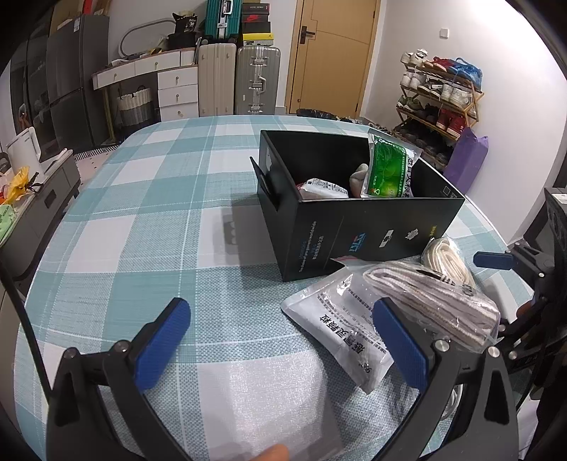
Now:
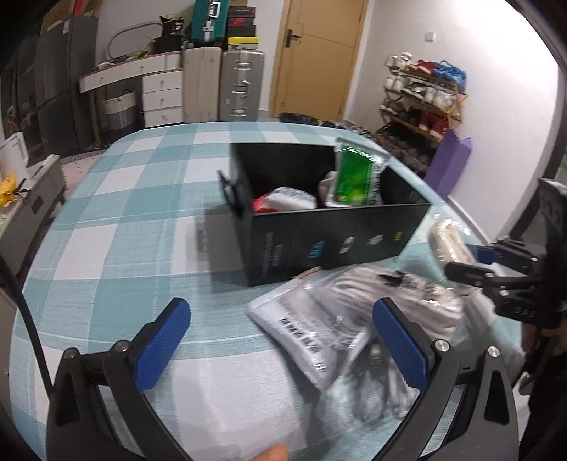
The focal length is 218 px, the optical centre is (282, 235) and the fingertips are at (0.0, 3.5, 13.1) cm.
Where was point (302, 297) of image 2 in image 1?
[343, 293]
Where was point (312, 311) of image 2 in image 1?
[354, 308]
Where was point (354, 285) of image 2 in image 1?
[396, 279]
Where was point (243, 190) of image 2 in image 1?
[280, 178]
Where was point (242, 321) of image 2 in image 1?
[278, 319]
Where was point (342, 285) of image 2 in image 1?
[385, 279]
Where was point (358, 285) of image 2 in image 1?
[400, 279]
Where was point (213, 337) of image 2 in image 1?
[246, 337]
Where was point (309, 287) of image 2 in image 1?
[349, 282]
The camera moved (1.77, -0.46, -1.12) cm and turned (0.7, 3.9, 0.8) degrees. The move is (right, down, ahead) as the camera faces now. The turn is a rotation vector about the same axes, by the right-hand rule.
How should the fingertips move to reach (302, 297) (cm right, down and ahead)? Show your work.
Same point in image 1: (343, 293)
Lens distortion: too large to triangulate
Depth by eye ≈ 15.1 cm
Right of the camera = (x − centre x) × depth ÷ focal length = (302 − 282) × 15.1 ÷ 218 = 1.4 cm
Down from the camera = (y − centre y) × depth ÷ focal length = (297 − 235) × 15.1 ÷ 218 = 4.3 cm
Offset = (right, down, depth) − fingertips = (1.4, 4.3, 15.1) − (0.0, 3.5, 13.1) = (1.4, 0.8, 2.0) cm
Is that point where the fingertips would close? no
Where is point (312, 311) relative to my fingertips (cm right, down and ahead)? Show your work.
Same point in image 1: (354, 308)
Lens distortion: too large to triangulate
Depth by eye ≈ 14.2 cm
Right of the camera ≈ 2.1 cm
Down from the camera ≈ 5.2 cm
Offset = (right, down, depth) − fingertips = (2.1, 5.2, 14.2) − (0.0, 3.5, 13.1) = (2.1, 1.7, 1.1) cm
Is that point where the fingertips would close? no
